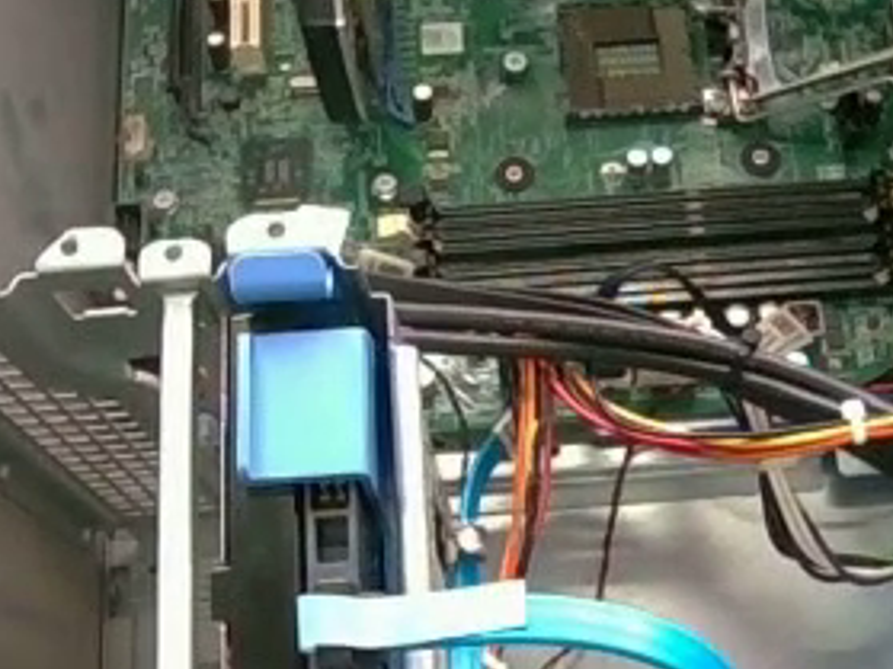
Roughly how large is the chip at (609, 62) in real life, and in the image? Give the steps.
Actual size ≈ 4.1 cm
Opposite edges: (561, 62), (692, 62)
Size in the image = 692 - 561 = 131 px
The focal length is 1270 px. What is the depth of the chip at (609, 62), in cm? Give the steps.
Distance = focal length * actual size / size in the image = 1270 * 4.1 / 131 = 39.7 cm
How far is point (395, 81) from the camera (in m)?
0.386
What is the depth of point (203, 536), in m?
0.210
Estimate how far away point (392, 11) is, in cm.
39.1
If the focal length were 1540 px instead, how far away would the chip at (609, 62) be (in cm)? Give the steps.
Distance = focal length * actual size / size in the image = 1540 * 4.1 / 131 = 48.2 cm
